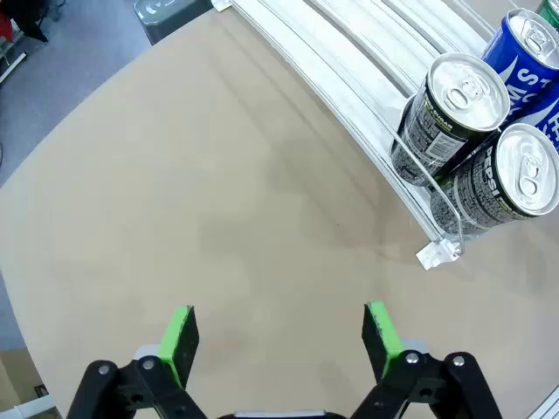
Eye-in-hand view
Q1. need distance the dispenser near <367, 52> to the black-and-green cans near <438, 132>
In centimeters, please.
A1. 17.3cm

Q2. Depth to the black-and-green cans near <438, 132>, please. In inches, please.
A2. 6.2in

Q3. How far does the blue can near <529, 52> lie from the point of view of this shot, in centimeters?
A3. 12.4cm

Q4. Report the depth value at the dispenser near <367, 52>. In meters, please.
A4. 0.285m

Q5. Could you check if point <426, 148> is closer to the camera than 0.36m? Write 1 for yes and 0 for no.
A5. 1

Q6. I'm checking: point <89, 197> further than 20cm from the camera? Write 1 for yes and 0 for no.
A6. 1

